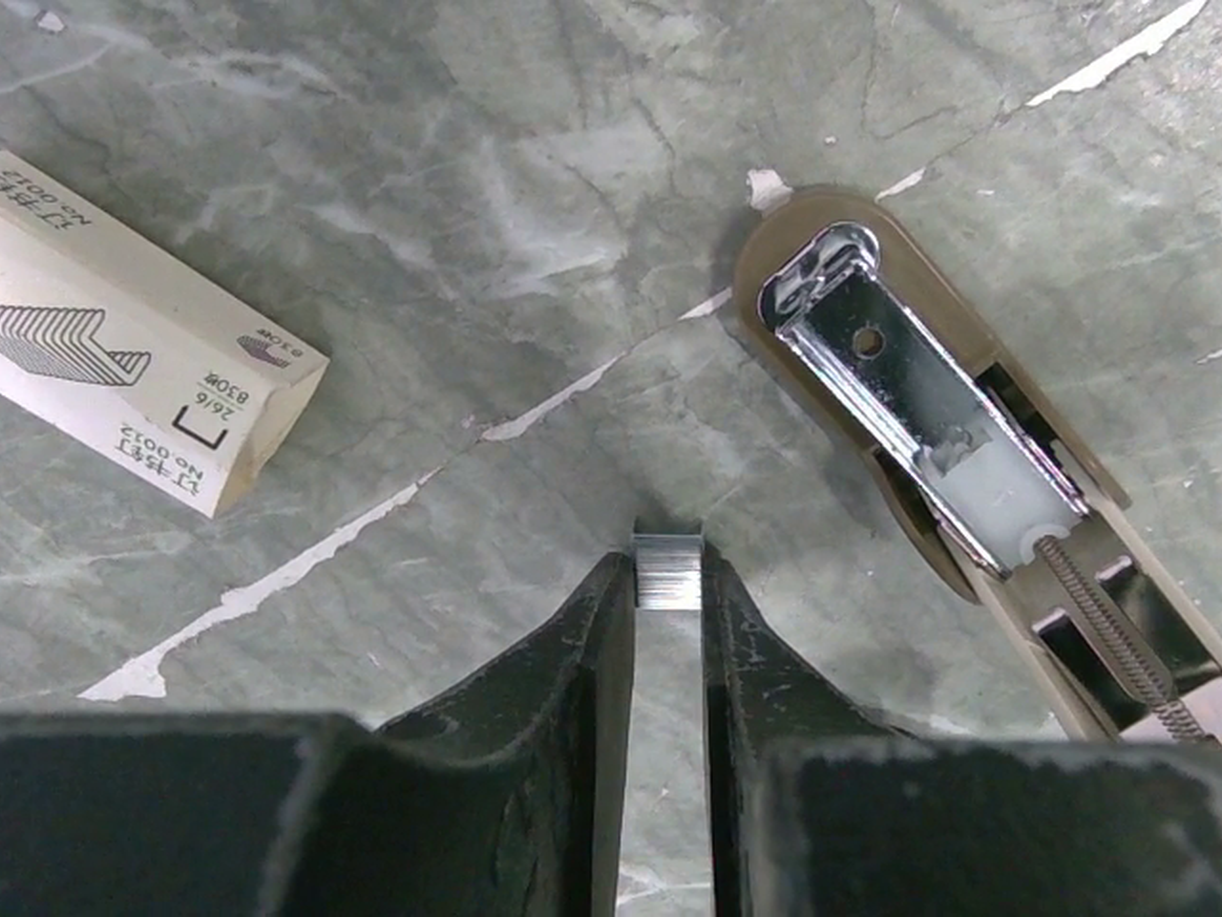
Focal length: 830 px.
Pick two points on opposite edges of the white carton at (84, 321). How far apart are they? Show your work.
Real span ≈ 3.1 cm
Edge pixels: (32, 412), (136, 234)
Apparent span = sqrt((136 - 32)^2 + (412 - 234)^2) = 206 px
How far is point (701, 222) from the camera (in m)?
0.124
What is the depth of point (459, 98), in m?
0.117
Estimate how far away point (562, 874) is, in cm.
6.8
